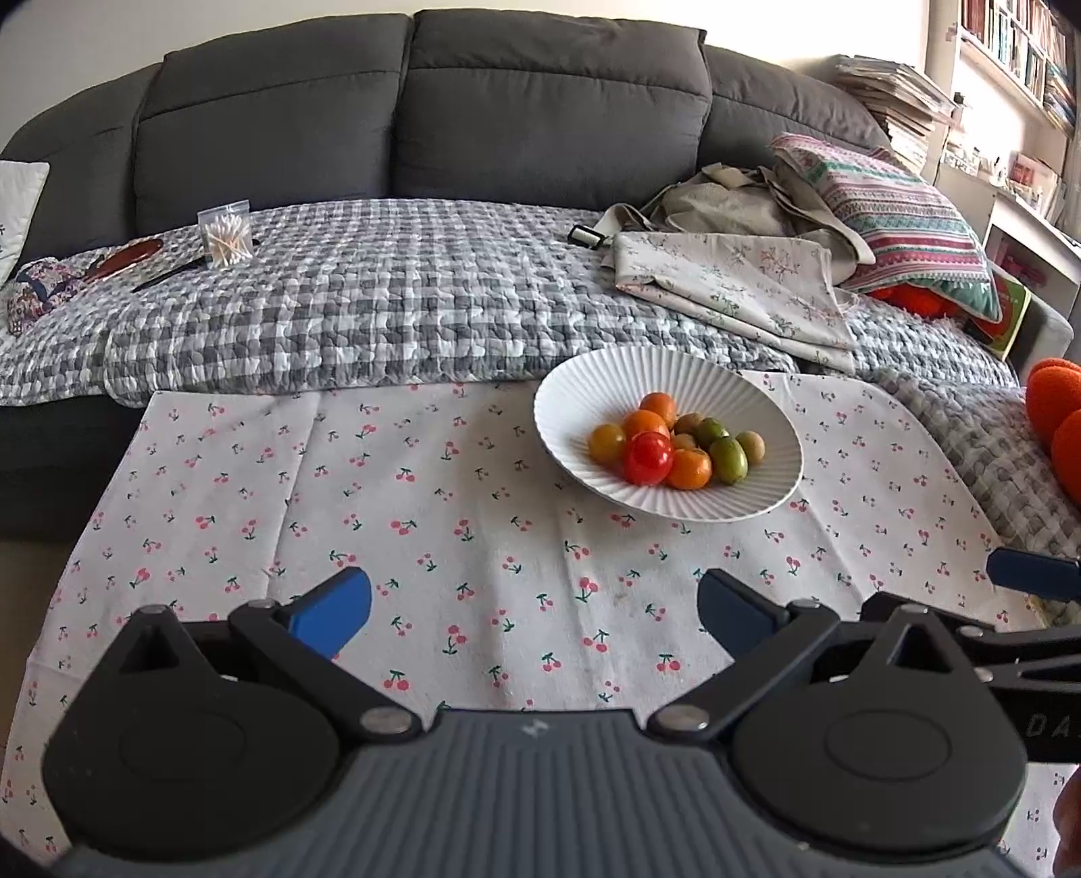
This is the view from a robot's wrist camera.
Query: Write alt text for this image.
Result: A fluted white plate of small red, orange and green fruits sits on a printed cloth in front of a grey sofa.
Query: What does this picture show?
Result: A gripper's open jaws face a cloth-covered surface holding a white plate of small colourful fruits, with a grey sofa behind it.
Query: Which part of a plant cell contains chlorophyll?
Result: The chloroplast
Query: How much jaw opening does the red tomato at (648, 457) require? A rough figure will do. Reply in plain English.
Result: Looks like 3 cm.
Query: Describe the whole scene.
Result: In a living room, a white plate of small round fruits rests on a white cloth with a small red and green print. Behind it is a dark grey sofa draped with a grey and white checked cover, with a patterned cushion, folded fabric and a bag of cotton swabs on it. Black gripper parts with blue pads fill the foreground, and bookshelves stand at the upper right.
